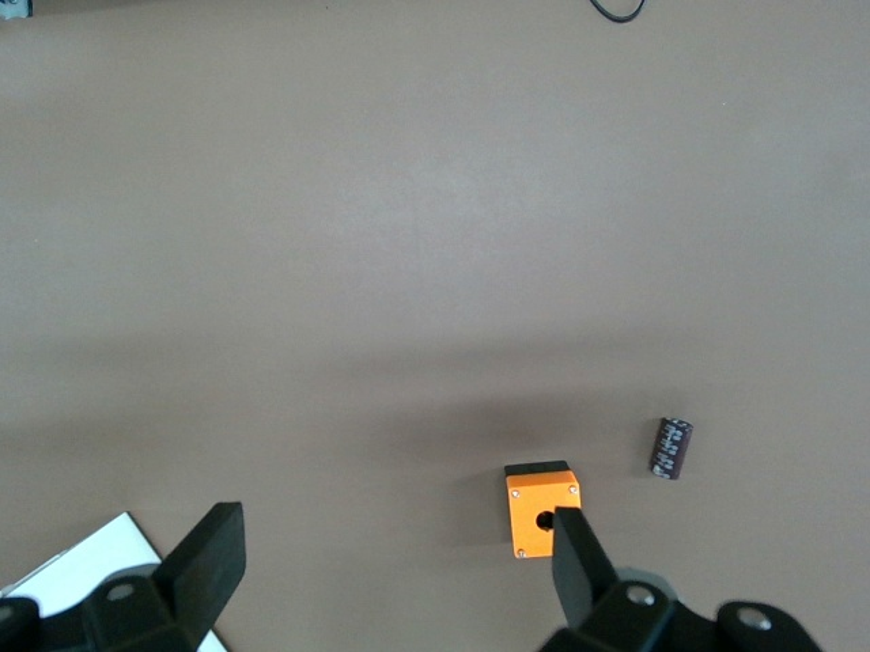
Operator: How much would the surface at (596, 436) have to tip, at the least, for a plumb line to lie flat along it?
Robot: 90 degrees.
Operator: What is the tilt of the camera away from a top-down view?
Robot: 8 degrees.
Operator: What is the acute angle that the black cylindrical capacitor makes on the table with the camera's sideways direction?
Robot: 78 degrees.
